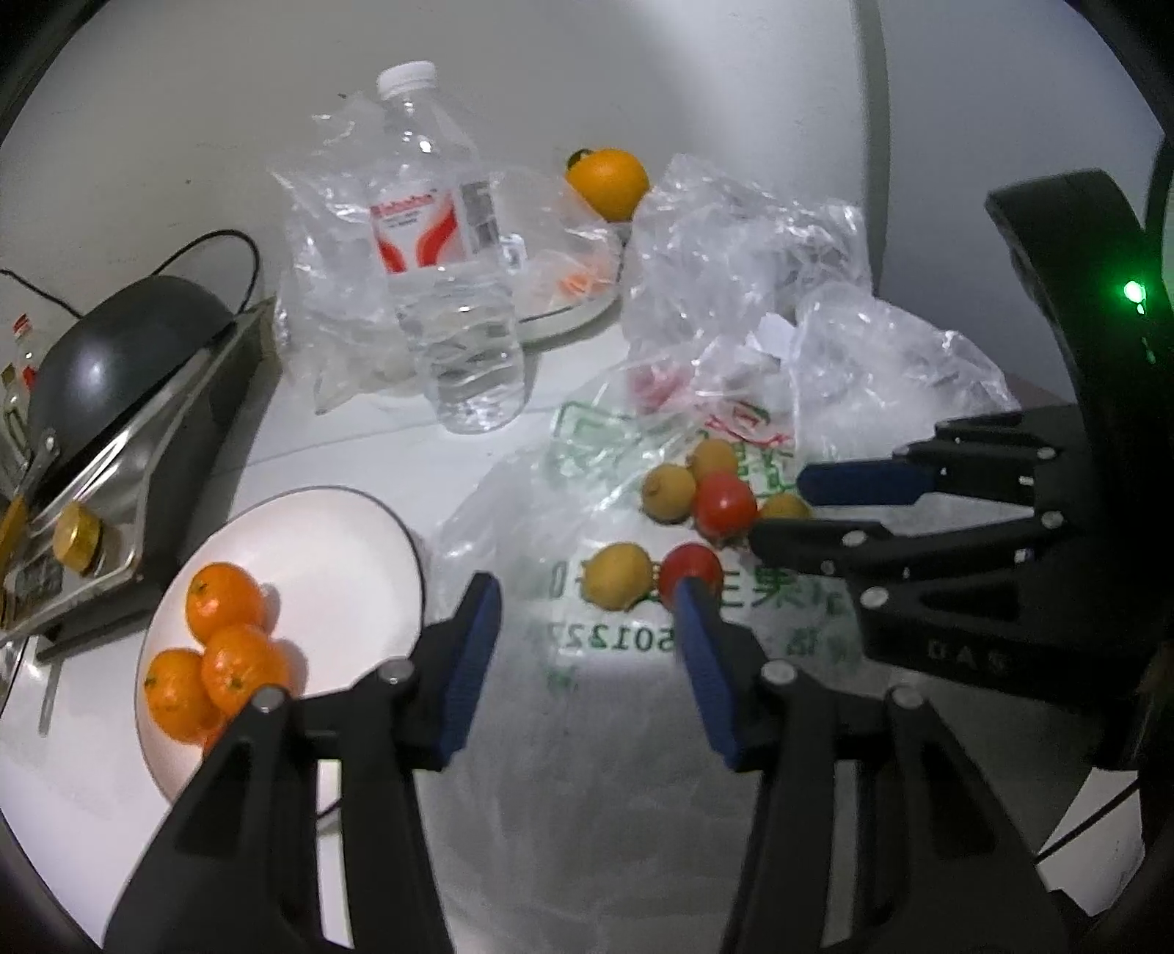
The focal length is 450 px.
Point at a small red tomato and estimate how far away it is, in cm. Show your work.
Position in the image: (698, 561)
Edge pixels: (658, 581), (721, 564)
Span in pixels = √((721 - 658)² + (581 - 564)²) = 65 px
True span ≈ 2.4 cm
Distance = focal length × true span / span in pixels = 450 × 2.4 / 65 = 16.6 cm
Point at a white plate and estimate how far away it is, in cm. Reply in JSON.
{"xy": [340, 564], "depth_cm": 19.1}
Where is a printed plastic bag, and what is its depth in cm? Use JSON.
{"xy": [719, 256], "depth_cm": 20.9}
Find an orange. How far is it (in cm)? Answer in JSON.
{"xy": [609, 177], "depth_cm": 40.3}
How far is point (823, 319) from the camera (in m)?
0.203
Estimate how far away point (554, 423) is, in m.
0.229
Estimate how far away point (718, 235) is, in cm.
20.6
